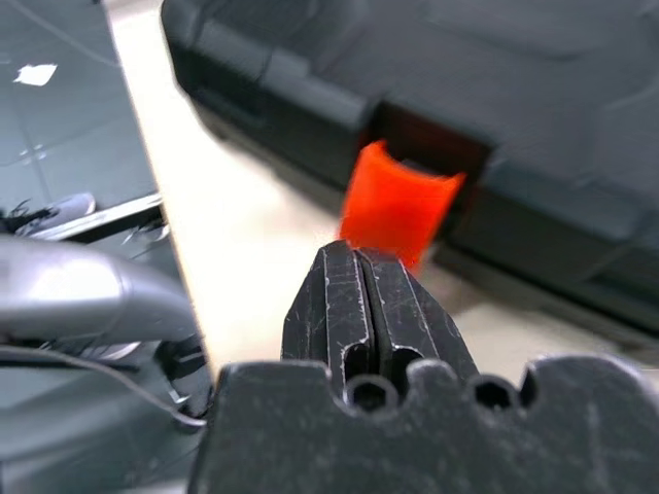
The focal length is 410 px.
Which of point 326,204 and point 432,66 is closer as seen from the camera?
point 432,66

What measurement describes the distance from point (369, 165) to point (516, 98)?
0.167ft

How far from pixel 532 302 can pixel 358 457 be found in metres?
0.124

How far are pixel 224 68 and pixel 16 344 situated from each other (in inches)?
13.14

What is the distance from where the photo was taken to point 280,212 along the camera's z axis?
0.580ft

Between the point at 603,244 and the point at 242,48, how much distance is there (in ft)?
0.417

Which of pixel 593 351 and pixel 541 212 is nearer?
pixel 541 212

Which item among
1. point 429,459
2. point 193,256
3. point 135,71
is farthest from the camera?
point 135,71

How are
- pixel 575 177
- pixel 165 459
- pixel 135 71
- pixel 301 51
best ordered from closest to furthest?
pixel 575 177, pixel 301 51, pixel 135 71, pixel 165 459

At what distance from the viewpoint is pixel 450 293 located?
0.520 ft

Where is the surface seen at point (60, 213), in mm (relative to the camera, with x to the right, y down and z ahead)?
(-679, -75, 1048)

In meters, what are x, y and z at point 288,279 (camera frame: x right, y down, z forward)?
(-0.014, 0.015, 0.163)

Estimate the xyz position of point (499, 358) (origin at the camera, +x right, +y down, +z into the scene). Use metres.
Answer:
(0.063, 0.042, 0.147)

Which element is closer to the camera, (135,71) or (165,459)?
(135,71)

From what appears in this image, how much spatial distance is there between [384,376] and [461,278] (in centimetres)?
10.3

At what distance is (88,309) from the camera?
1.212 ft

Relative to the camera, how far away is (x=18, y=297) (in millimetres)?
321

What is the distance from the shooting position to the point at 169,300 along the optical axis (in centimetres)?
45.7

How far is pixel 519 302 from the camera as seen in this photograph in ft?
0.491

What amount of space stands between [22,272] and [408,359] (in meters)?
0.376

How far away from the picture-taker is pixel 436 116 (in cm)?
12.0

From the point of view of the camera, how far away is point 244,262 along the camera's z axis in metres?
0.167

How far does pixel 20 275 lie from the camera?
0.331m
